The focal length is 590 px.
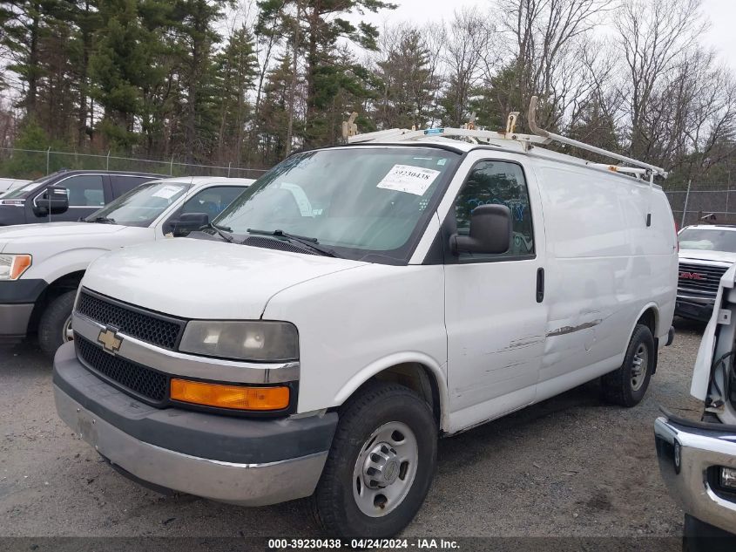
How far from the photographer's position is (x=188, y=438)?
2414 millimetres

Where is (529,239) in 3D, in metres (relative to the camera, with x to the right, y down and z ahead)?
(1.06, -0.24, 3.86)

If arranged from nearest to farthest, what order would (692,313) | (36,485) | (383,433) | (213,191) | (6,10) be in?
(383,433), (36,485), (213,191), (692,313), (6,10)

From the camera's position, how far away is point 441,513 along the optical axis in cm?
336

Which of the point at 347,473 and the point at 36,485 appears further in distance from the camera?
the point at 36,485

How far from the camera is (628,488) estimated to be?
151 inches

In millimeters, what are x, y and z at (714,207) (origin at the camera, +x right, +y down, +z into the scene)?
(11111, -2178, 18812)

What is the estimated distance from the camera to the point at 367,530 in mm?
2848

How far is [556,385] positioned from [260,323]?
2.59 meters

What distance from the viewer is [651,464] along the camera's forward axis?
4.23 metres

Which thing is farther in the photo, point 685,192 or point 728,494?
point 685,192

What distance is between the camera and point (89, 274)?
3316 millimetres

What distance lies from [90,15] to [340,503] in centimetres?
3491

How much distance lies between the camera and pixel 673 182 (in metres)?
32.4

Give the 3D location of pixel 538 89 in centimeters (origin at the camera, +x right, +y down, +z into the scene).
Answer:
(707, -772, 2431)

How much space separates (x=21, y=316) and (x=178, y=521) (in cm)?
292

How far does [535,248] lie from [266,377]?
7.11 feet

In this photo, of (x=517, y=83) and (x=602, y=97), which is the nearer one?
(x=517, y=83)

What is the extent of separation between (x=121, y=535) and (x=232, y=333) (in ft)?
4.56

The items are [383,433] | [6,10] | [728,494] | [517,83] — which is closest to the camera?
[728,494]

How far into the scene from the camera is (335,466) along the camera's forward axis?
104 inches

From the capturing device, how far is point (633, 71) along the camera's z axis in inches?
1268

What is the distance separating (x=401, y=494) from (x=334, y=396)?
81 cm
